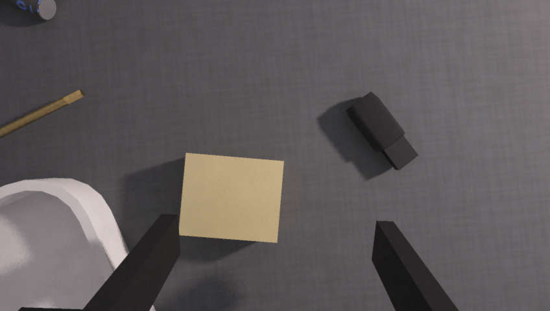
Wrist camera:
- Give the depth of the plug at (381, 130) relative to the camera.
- 18.2 centimetres
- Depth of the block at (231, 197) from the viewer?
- 16.9 centimetres
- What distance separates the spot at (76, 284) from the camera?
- 18.5 centimetres
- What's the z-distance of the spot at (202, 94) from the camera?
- 19.3 centimetres
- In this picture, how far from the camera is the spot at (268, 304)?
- 19.1 centimetres
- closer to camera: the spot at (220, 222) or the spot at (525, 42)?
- The spot at (220, 222)
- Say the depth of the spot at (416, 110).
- 19.7 centimetres
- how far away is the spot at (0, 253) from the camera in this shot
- 18.5 centimetres
